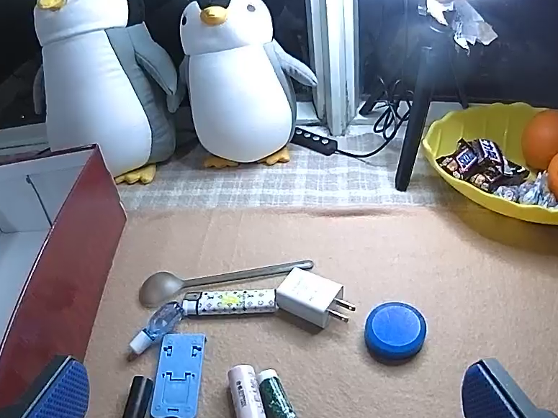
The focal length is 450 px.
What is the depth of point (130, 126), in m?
0.511
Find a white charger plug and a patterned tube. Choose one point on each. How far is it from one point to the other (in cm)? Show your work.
White charger plug: pixel (309, 298), depth ≈ 36.3 cm
Patterned tube: pixel (232, 302), depth ≈ 38.5 cm
Difference across the image ≈ 6.6 cm
Depth difference = 38.5 - 36.3 = 2.2 cm
Distance = √(difference across the image² + depth difference²) = √(6.6² + 2.2²) = 7.0 cm
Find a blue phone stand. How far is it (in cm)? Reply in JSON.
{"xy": [176, 378], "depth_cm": 33.8}
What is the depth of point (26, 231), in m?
0.503
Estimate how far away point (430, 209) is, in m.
0.461
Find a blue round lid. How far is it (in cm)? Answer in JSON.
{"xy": [396, 331], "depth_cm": 34.0}
